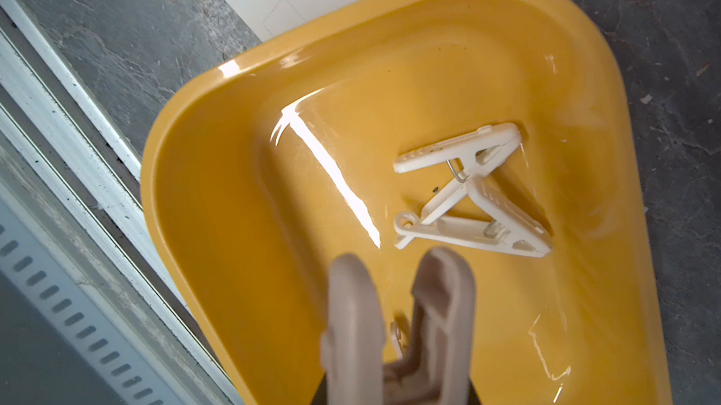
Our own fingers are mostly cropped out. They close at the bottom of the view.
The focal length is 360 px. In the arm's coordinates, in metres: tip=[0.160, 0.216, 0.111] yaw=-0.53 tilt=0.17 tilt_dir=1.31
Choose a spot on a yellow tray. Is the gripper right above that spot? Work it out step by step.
Yellow tray: pixel (191, 176)
Where the gripper would land: (397, 220)
Gap right in the image ≈ -0.081 m
Gap up in the image ≈ 0.035 m
Image right, in the arm's axes = (cos(yaw), sin(yaw)) = (cos(-0.53), sin(-0.53)) = (0.863, -0.506)
Image up, in the arm's axes = (-sin(yaw), cos(yaw)) = (0.506, 0.863)
Move = gap right × image right + gap up × image up = -0.081 × (0.863, -0.506) + 0.035 × (0.506, 0.863) = (-0.052, 0.071) m
Goal = tip + move = (0.160, 0.216) + (-0.052, 0.071) = (0.108, 0.287) m
Distance to move = √((-0.052)² + 0.071²) = 0.088 m
Lined up (within 0.02 m)? 0.088 ≥ 0.02, so no
